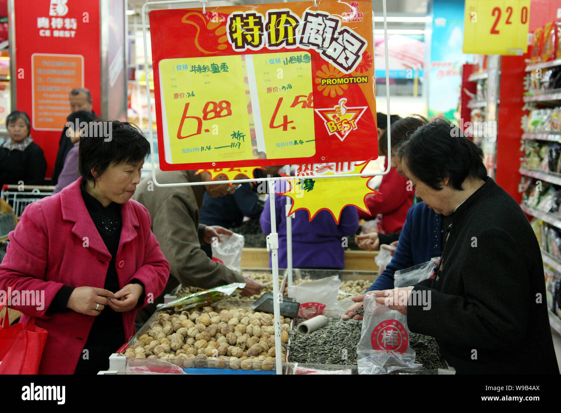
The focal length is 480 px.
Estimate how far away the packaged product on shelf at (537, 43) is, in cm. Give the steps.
Edges: (538, 28), (535, 63)
Real span ≈ 36.4 cm
Apparent span = √((538 - 535)² + (63 - 28)²) = 35 px
Depth = focal length · real span / apparent span = 480 · 36.4 / 35 = 499.2 cm
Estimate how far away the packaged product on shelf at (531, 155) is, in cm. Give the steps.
Edges: (534, 141), (531, 169)
Real span ≈ 30.2 cm
Apparent span = √((534 - 531)² + (169 - 141)²) = 28 px
Depth = focal length · real span / apparent span = 480 · 30.2 / 28 = 517.7 cm
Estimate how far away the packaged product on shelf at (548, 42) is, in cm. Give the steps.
Edges: (549, 22), (548, 61)
Real span ≈ 36.9 cm
Apparent span = √((549 - 548)² + (61 - 22)²) = 39 px
Depth = focal length · real span / apparent span = 480 · 36.9 / 39 = 454.2 cm
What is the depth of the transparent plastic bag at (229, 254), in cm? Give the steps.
Edges: (233, 232), (233, 270)
Real span ≈ 25.0 cm
Apparent span = 270 - 232 = 38 px
Depth = focal length · real span / apparent span = 480 · 25.0 / 38 = 315.8 cm
